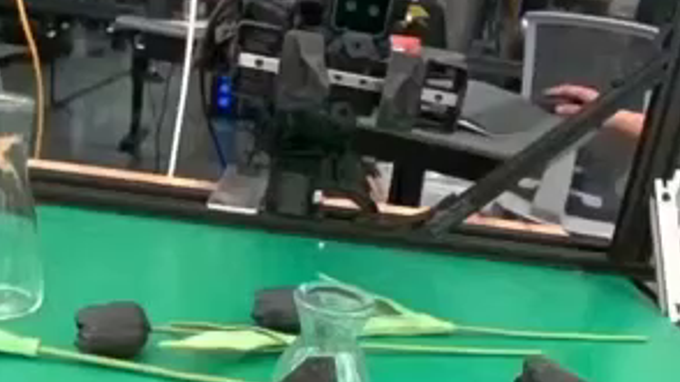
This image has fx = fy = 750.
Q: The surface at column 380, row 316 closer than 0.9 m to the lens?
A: yes
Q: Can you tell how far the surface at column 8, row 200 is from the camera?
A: 0.501 m.
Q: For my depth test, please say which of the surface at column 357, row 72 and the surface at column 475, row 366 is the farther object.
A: That would be the surface at column 357, row 72.
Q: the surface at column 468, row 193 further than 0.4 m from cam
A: yes
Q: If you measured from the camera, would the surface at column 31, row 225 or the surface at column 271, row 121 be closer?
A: The surface at column 31, row 225 is closer to the camera.
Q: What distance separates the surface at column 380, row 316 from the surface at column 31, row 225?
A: About 0.253 m.
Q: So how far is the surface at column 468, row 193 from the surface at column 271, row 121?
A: About 0.207 m.
